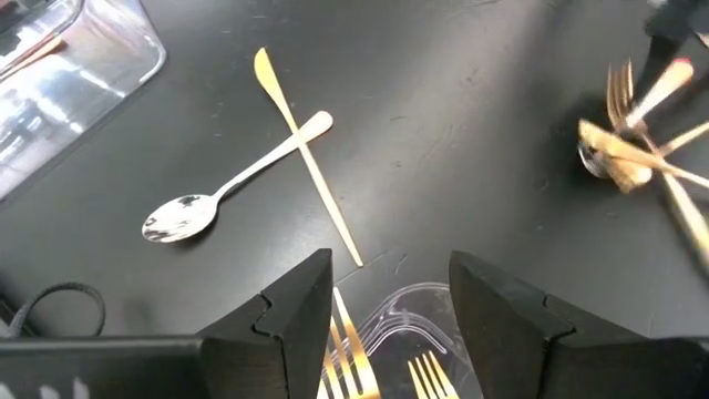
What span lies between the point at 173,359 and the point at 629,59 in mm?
438

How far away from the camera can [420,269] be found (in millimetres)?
271

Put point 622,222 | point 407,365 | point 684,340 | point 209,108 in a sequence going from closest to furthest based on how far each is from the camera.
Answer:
1. point 684,340
2. point 407,365
3. point 622,222
4. point 209,108

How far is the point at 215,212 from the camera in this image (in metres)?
0.285

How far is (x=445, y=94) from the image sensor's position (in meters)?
0.325

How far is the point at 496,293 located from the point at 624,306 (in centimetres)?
25.7

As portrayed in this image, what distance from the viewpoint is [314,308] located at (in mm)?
79

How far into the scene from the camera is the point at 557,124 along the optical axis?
31.4cm

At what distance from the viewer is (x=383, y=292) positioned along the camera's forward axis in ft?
0.871

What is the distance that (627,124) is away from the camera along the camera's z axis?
30.3 cm

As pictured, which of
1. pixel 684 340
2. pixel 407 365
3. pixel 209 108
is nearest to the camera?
pixel 684 340

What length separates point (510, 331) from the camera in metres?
0.072

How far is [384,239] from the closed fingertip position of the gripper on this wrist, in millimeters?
170

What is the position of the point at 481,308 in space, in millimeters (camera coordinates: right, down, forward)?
(29, 25, 84)

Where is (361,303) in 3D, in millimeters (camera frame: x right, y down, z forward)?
(3, 73, 263)

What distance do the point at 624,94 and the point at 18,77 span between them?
0.550 m

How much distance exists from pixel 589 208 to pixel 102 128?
16.50 inches

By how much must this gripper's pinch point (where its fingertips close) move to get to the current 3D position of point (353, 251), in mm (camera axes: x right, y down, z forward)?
(-13, 18, 165)

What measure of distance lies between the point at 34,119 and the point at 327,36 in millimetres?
273

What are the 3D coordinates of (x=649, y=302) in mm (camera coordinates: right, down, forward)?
(217, 74, 264)

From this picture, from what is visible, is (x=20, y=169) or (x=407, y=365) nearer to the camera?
(x=407, y=365)

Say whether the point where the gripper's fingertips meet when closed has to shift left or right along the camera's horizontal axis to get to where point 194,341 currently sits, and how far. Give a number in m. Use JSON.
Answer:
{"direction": "left", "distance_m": 0.026}

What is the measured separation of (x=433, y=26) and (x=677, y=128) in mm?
235

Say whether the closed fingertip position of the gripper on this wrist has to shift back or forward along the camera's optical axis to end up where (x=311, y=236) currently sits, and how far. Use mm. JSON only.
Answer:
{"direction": "forward", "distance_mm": 169}

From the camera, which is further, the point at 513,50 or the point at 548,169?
the point at 513,50

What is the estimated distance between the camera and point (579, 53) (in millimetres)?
341

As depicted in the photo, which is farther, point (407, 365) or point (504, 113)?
point (504, 113)
